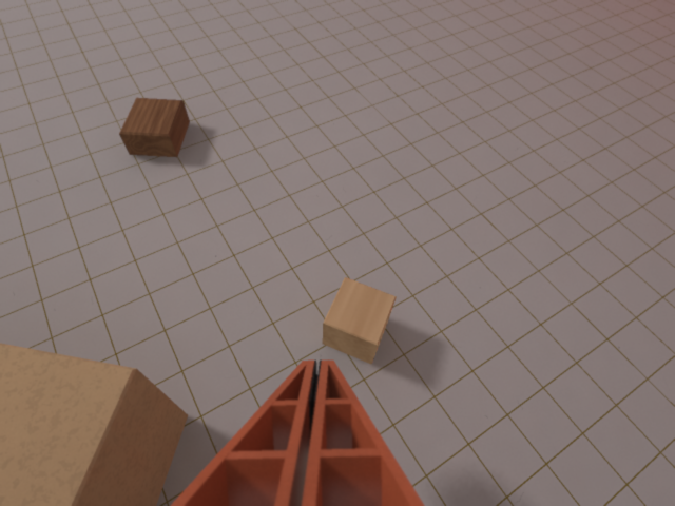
Looking at this photo, would you say the block at <358, 319> is nearer to the camera than pixel <439, 58>? (Y/N)
Y.
Looking at this photo, would you say pixel <306, 65> is nearer to the camera than pixel <85, 241>? (Y/N)
N.
Looking at this photo, would you say pixel <161, 101> is nearer to the camera than pixel <31, 255>? (Y/N)
N.
Looking at this photo, would you say pixel <118, 168> is nearer to the camera than pixel <513, 378>? (Y/N)
N.
Please determine how far apart the block at <358, 319> and pixel <118, 168> are. In inches, please.
7.3
